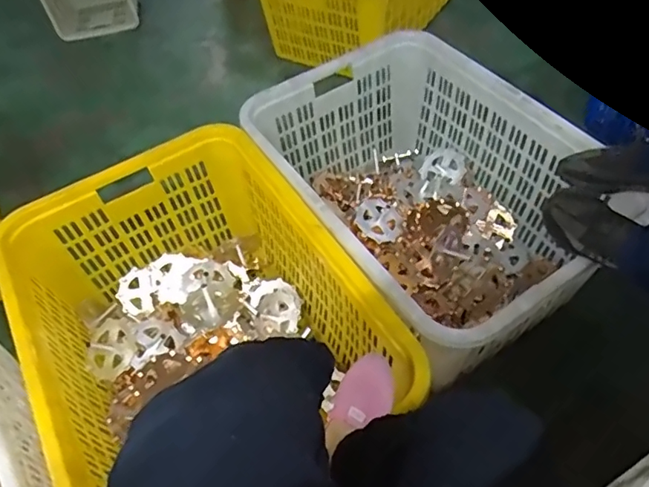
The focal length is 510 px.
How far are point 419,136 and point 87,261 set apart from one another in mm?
938

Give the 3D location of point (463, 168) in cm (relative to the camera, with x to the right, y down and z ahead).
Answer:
(37.4, -20.2, 137.5)

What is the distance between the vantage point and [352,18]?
1.56 m

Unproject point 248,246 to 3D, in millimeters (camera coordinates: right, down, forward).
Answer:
(-199, 9, 1342)

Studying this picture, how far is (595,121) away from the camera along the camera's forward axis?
1540 millimetres

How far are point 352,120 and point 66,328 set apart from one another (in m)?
0.87

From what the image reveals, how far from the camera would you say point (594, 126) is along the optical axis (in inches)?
60.78

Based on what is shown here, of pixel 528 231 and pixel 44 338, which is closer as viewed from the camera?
pixel 44 338

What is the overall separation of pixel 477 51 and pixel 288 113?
99.0 centimetres

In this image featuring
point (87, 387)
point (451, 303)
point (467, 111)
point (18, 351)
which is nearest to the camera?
point (18, 351)

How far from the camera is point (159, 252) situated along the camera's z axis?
129.6 centimetres

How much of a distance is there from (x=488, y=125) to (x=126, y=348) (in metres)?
1.00

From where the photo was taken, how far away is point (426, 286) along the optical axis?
1184 mm

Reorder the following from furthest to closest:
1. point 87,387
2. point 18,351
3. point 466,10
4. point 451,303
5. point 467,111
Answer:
point 466,10 → point 467,111 → point 451,303 → point 87,387 → point 18,351

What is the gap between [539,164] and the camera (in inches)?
46.75

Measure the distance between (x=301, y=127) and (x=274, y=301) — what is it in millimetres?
460

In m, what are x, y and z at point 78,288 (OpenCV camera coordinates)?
(-0.567, 0.104, 1.181)

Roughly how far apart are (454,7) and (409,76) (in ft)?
2.63

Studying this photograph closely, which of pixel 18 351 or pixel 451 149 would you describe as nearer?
pixel 18 351

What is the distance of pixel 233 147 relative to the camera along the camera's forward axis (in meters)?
1.19

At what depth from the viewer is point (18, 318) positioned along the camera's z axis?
3.034 feet

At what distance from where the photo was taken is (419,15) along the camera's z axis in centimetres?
183.9

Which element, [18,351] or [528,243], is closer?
[18,351]
